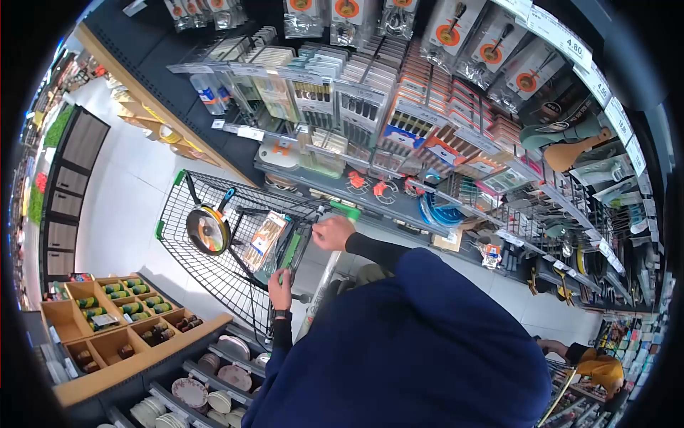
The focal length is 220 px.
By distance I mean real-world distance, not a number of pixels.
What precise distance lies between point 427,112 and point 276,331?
24.68 inches

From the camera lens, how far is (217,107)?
61.8 cm

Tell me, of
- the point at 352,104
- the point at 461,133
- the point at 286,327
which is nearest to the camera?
the point at 461,133

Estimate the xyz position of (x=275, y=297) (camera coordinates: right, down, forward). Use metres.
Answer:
(-0.207, 0.213, 0.581)

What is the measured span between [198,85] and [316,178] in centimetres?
78.8

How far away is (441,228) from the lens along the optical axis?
120.3 cm

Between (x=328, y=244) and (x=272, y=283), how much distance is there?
0.700ft

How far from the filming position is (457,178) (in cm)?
86.0

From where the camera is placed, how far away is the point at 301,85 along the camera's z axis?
0.454 meters

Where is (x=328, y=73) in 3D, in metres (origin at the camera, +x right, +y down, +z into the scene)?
(-0.042, -0.340, 0.417)

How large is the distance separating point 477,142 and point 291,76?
39.8 centimetres

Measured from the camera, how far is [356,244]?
21.91 inches

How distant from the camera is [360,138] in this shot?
2.189 ft

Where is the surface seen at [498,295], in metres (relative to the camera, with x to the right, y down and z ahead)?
(1.461, 0.703, 1.683)

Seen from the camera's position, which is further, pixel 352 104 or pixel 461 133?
pixel 352 104

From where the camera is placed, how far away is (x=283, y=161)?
117.9 centimetres

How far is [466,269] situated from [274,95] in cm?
169.1

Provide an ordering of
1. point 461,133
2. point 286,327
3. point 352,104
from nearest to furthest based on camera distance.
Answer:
point 461,133 < point 352,104 < point 286,327

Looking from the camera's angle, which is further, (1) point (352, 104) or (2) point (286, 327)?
(2) point (286, 327)

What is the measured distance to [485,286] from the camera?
163.2cm

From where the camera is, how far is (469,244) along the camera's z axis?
144.9 cm

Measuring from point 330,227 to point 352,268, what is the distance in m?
1.046
